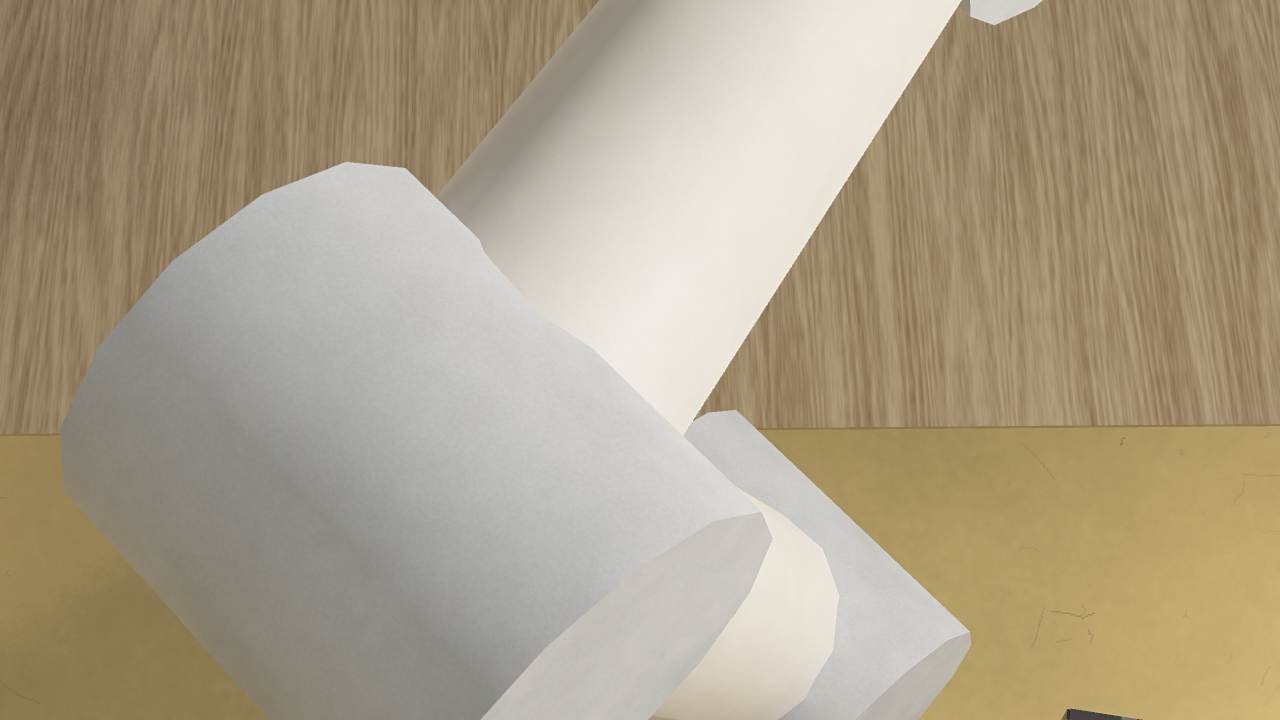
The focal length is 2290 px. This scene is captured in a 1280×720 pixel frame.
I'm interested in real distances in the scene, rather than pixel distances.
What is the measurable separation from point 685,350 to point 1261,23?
1.475 meters

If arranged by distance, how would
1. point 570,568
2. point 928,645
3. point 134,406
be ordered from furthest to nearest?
1. point 928,645
2. point 134,406
3. point 570,568

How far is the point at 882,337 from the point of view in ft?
5.623

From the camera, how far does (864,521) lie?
902 mm

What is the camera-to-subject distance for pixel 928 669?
73.3 centimetres

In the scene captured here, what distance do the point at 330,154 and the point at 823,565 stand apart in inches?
44.44

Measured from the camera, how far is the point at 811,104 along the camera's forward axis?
1.768 feet

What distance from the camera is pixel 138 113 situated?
1795 millimetres

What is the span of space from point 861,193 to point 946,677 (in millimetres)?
1031

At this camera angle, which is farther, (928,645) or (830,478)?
(830,478)

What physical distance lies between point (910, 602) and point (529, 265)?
29.2cm

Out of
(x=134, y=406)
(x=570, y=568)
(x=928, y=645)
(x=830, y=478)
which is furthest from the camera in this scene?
(x=830, y=478)

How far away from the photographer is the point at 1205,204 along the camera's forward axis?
177.3 centimetres

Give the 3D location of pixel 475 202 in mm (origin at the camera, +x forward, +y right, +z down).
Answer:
(493, -36, -34)

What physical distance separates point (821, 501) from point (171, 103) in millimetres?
1157

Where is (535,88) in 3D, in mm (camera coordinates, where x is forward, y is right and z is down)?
(536, -24, -64)

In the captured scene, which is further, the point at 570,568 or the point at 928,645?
the point at 928,645

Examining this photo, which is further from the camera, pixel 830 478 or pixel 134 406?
pixel 830 478

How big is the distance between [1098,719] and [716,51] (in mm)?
406

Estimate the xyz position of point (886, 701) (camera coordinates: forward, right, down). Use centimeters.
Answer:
(71.7, 7.7, 10.7)

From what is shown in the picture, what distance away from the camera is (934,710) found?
0.866 meters

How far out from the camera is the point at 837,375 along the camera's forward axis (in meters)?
1.698

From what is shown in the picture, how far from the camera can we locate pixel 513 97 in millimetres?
1808
